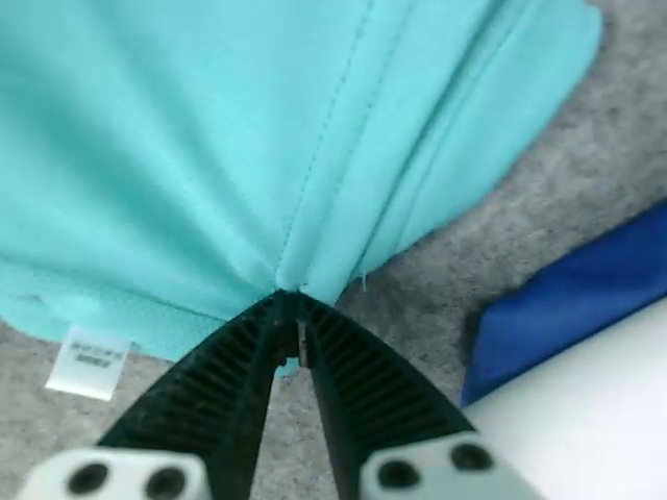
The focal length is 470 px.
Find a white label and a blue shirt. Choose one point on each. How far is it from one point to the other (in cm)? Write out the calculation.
White label: at (92, 361), depth ≈ 15.1 cm
Blue shirt: at (583, 302), depth ≈ 11.3 cm
Difference across the image ≈ 13.7 cm
Depth difference = 15.1 - 11.3 = 3.8 cm
Straight-line distance = √(difference across the image² + depth difference²) = √(13.7² + 3.8²) = 14.2 cm
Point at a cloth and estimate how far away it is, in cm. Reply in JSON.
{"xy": [261, 135], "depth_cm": 11.8}
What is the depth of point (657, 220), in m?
0.115
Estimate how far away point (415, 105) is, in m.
0.108
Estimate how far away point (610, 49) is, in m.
0.103
